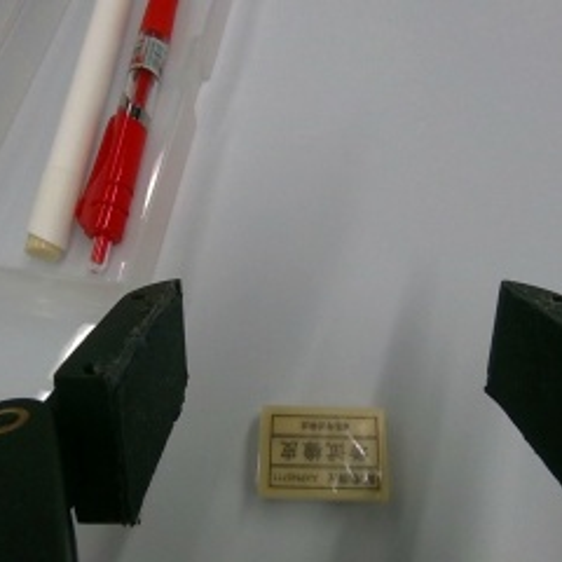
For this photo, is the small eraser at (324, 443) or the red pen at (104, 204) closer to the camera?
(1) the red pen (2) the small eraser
2
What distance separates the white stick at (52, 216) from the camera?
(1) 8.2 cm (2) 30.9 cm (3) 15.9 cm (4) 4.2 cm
3
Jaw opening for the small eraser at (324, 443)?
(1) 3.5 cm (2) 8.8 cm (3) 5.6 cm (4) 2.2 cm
4
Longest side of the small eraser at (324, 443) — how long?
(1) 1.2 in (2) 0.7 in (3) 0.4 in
1
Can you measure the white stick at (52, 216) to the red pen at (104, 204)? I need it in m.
0.016 m.
